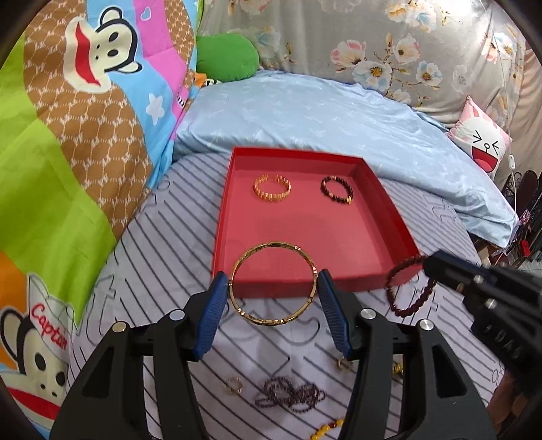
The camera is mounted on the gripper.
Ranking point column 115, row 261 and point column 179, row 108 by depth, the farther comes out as point column 179, row 108.
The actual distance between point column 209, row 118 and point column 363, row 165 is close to 35.7 centimetres.
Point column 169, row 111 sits 36.0 centimetres from the camera.
